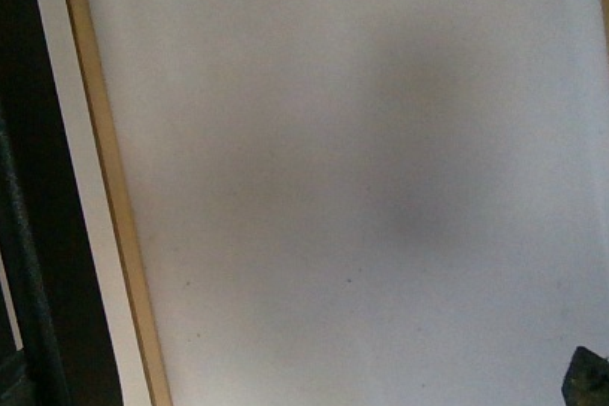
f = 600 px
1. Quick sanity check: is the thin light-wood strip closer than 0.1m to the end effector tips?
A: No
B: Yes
A: No
